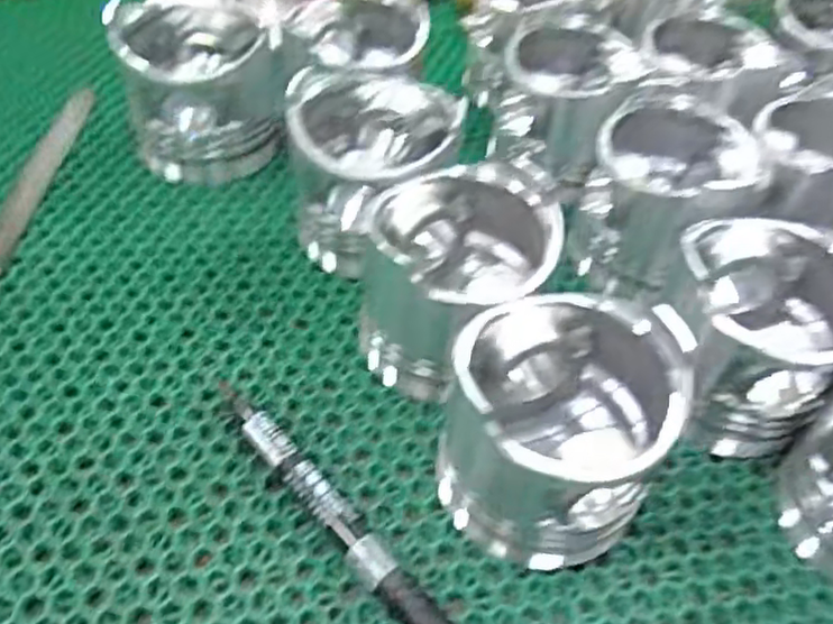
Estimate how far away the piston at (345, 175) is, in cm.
42.7
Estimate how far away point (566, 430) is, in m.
0.27
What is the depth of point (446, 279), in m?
0.33
